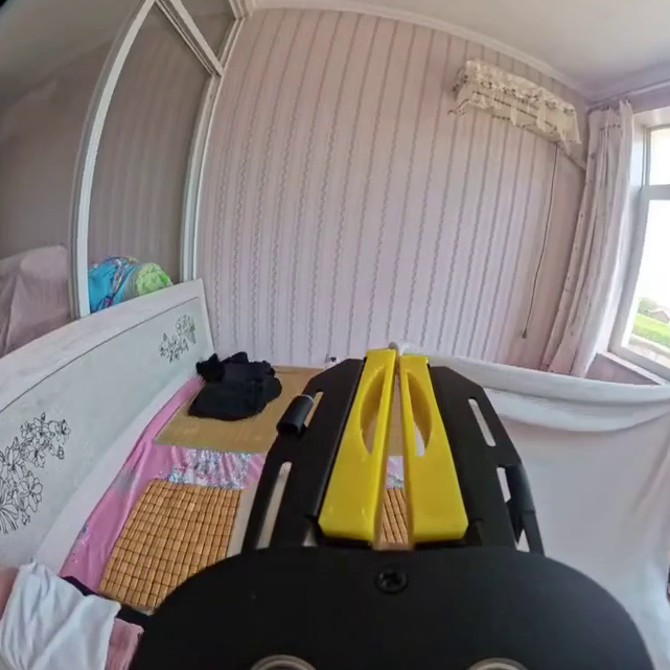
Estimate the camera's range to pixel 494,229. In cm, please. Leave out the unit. 197.9
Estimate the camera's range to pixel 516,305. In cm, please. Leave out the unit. 214.3
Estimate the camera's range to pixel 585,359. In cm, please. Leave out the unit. 175.0
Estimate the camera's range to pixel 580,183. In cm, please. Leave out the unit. 176.0
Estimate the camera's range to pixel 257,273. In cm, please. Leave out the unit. 213.4
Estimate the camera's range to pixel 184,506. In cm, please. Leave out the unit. 93.9
